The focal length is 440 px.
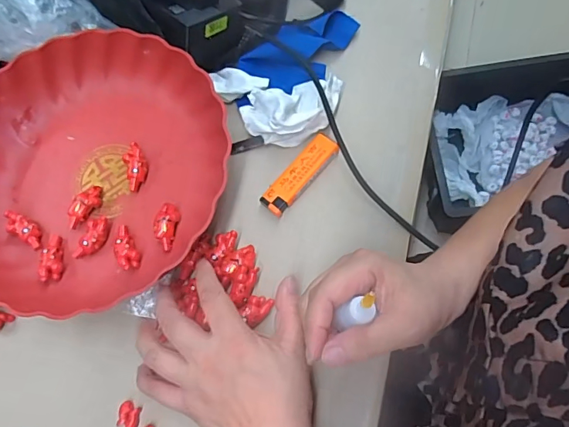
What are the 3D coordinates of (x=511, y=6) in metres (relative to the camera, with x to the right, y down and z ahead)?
(0.878, -0.801, 1.703)

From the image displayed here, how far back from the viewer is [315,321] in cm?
26.3

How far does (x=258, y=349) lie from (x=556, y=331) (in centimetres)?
17.3

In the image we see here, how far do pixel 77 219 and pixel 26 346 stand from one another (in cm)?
11.3

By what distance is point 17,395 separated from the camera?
1.175ft

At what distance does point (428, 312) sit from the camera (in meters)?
0.27

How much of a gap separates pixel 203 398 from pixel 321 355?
94mm

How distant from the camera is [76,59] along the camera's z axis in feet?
1.34

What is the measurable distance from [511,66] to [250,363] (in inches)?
41.18

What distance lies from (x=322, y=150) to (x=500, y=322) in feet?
0.64

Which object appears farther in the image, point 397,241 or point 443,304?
point 397,241

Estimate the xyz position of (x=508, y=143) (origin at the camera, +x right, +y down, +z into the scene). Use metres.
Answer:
(0.579, -0.181, 1.135)

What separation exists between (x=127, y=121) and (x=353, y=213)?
227 mm

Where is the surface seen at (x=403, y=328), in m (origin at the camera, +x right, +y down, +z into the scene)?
(0.072, 0.069, 0.265)

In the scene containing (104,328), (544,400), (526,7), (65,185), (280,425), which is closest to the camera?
(544,400)

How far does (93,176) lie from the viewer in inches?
15.88

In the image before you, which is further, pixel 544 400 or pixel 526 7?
pixel 526 7

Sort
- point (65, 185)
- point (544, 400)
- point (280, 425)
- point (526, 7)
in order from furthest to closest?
point (526, 7) > point (65, 185) > point (280, 425) > point (544, 400)

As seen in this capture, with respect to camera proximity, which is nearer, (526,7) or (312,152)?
(312,152)

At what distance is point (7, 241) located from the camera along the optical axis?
0.39 m

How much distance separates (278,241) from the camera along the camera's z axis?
1.208 feet

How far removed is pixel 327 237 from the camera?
1.201ft

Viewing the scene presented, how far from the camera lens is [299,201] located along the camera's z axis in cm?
37.4
